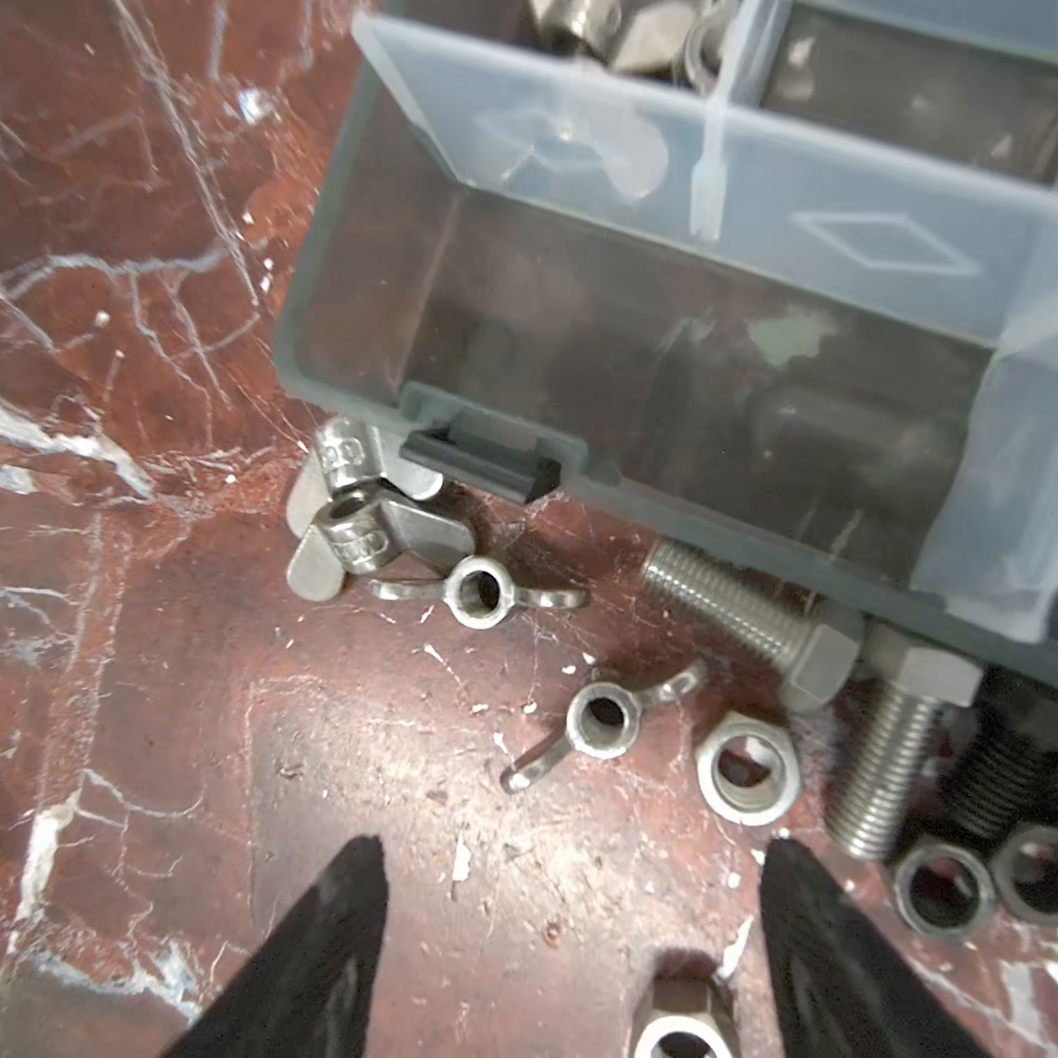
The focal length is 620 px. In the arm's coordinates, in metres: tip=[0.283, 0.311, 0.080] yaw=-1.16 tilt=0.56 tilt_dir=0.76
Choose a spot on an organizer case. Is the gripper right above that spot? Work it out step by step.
Organizer case: pixel (659, 417)
Spot straight below the gripper: (607, 754)
Gap right in the image ≈ 0.012 m
Gap up in the image ≈ 0.079 m
Image right, in the arm's axes = (cos(yaw), sin(yaw)) = (cos(-1.16), sin(-1.16)) = (0.399, -0.917)
Image up, in the arm's axes = (-sin(yaw), cos(yaw)) = (0.917, 0.399)
Move = gap right * image right + gap up * image up = 0.012 * (0.399, -0.917) + 0.079 * (0.917, 0.399) = (0.077, 0.021) m
Target = tip + move = (0.283, 0.311) + (0.077, 0.021) = (0.360, 0.332) m
Length of the move = sqrt(0.077^2 + 0.021^2) = 0.080 m
Lined up (within 0.02 m)? 0.080 >= 0.02, so no
